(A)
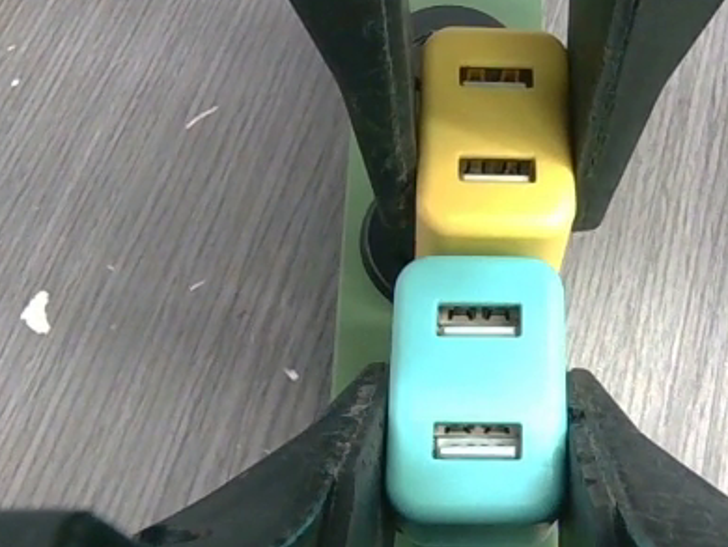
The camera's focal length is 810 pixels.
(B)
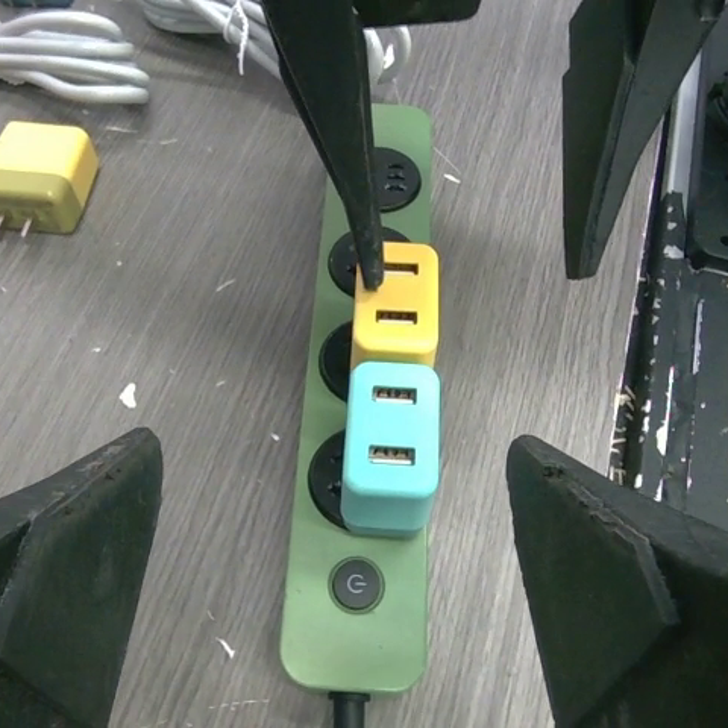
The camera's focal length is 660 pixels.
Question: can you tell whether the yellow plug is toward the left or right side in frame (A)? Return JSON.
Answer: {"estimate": "right"}

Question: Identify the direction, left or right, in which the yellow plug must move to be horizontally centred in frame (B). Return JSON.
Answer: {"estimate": "right"}

